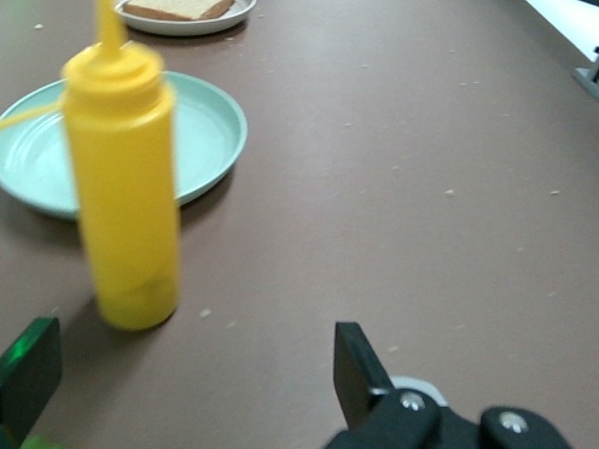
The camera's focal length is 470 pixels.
the mint green plate located at (27, 156) is the destination; in depth from the camera, the bottle goes farther
As viewed by the camera, the gripper fingers sit, relative to the mint green plate located at (27, 156), on the right.
Which way the mint green plate located at (27, 156) moves to reach the bottle, left or right in the image: right.
